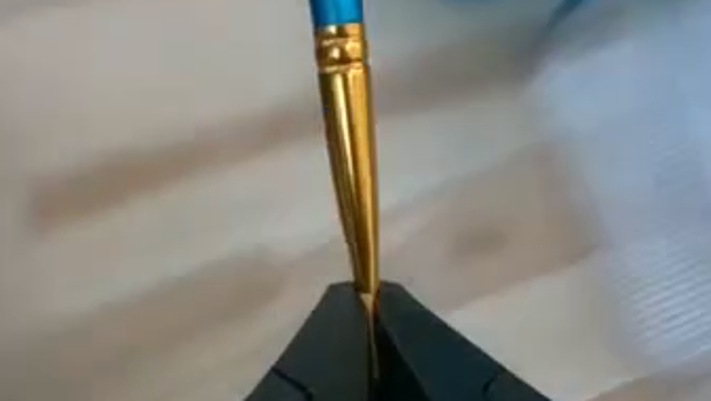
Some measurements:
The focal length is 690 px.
1. The blue-handled brush at (x=334, y=36) vs the surface at (x=705, y=96): is the first one farther from the camera?
no
2. Tell me which of the surface at (x=680, y=13) and the surface at (x=87, y=45) sits nearer to the lens.
surface at (x=87, y=45)
3. Camera-to-surface at (x=435, y=182) range in inches? Just the number.
9.2
4. Measure the straight-line distance from the surface at (x=277, y=281) to the blue-handled brush at (x=334, y=36). Answer in inches. Just the number.
5.3
5. What's the distance from my viewpoint to the surface at (x=277, y=281) in inches? Just the number.
8.7
6. How far does the camera sit from the surface at (x=437, y=22) in inches? Just the number.
9.3
7. what is distance of the surface at (x=241, y=167) to the camera
Answer in inches. Just the number.
8.7
